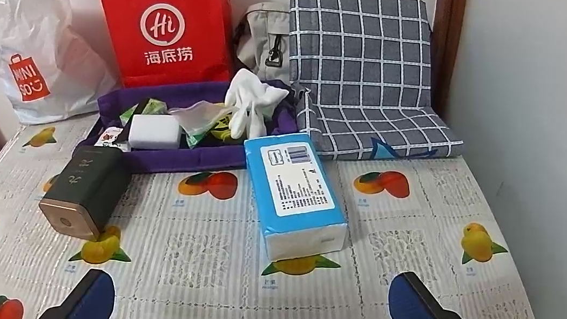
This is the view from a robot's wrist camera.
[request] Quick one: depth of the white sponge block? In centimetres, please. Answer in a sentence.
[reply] It's 50.0cm away.
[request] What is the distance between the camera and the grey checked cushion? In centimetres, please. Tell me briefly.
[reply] Roughly 53.0cm from the viewpoint.
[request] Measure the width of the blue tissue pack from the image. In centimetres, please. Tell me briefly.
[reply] Somewhere near 8.6cm.
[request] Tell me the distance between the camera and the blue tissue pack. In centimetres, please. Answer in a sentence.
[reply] The blue tissue pack sits about 34.4cm away.
